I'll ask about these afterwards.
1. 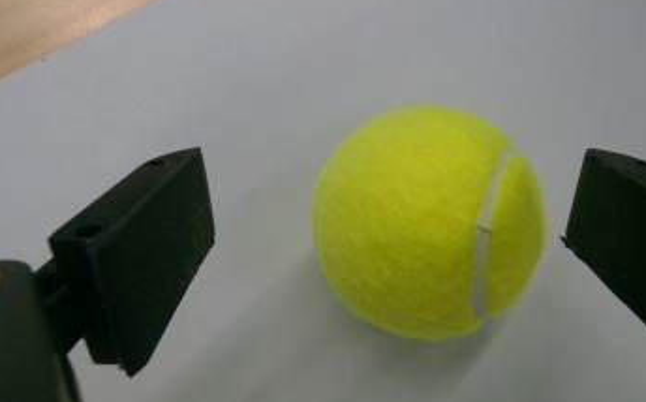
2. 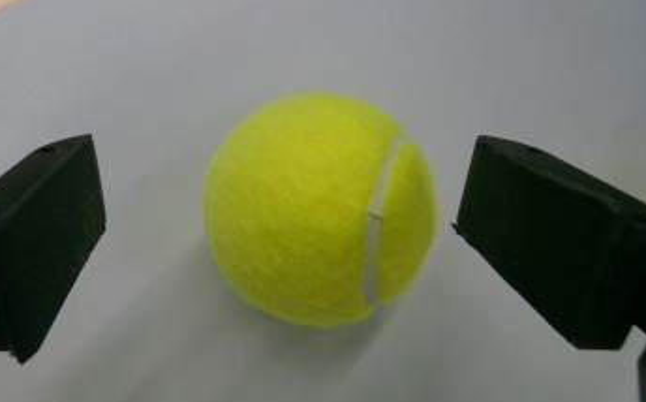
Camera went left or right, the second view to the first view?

left

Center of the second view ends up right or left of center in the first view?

right

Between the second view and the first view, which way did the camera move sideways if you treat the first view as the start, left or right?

right

